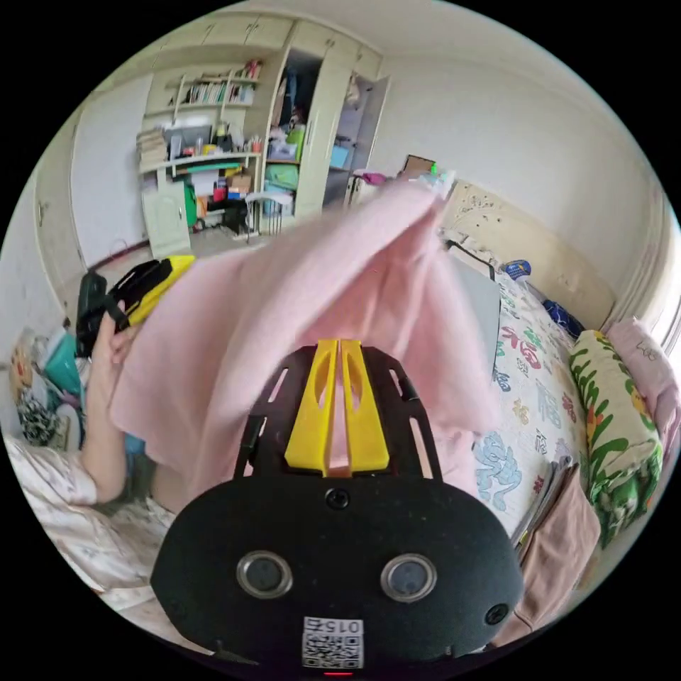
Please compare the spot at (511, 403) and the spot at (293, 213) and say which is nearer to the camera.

the spot at (511, 403)

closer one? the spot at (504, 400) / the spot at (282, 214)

the spot at (504, 400)

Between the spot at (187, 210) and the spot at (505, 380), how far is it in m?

about 3.52 meters

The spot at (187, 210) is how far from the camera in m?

about 1.85 meters

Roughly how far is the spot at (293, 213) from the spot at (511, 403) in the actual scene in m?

about 3.50 meters

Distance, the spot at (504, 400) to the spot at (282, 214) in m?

about 3.42 meters

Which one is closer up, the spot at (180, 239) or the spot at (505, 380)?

the spot at (505, 380)

